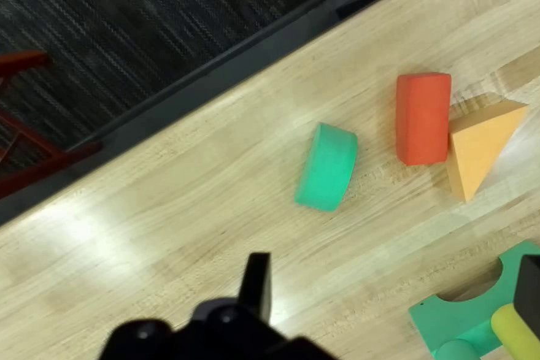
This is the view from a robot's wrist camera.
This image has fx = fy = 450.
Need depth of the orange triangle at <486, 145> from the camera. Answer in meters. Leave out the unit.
0.402
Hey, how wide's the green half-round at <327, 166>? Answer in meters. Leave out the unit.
0.044
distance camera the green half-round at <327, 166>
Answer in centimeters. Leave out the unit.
39.4
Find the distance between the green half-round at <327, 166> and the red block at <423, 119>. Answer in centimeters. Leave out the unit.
9.1
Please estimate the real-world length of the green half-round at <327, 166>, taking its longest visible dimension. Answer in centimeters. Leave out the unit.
7.7
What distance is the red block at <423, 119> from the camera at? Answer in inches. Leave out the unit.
15.1
